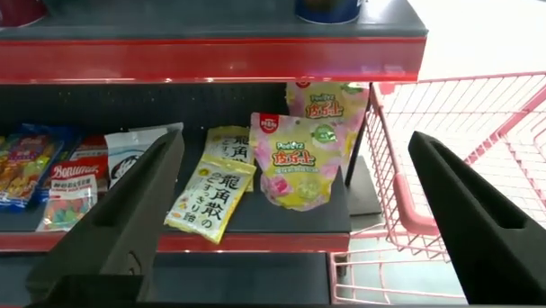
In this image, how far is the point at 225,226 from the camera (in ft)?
1.920

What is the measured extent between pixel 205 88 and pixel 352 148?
36.7 centimetres

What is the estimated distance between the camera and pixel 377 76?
0.282 meters

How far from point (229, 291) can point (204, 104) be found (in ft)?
1.851

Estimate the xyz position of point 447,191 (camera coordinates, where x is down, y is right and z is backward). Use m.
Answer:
(0.013, 0.058, -0.100)

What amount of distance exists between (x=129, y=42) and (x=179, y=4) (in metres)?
0.077

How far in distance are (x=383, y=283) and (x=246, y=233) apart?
64.0 centimetres

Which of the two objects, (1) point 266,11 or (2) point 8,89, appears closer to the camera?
(1) point 266,11

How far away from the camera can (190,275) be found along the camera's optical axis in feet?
3.059

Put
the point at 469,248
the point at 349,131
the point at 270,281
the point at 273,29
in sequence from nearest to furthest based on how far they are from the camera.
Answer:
the point at 469,248 < the point at 273,29 < the point at 349,131 < the point at 270,281

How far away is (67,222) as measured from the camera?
0.610 m

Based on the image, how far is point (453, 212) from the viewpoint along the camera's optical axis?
0.317 ft

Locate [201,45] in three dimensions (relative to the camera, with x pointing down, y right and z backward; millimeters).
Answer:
(-100, -66, -272)

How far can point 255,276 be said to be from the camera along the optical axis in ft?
3.038

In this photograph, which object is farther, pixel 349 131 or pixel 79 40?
pixel 349 131

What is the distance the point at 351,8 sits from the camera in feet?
0.879

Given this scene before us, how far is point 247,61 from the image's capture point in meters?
0.278
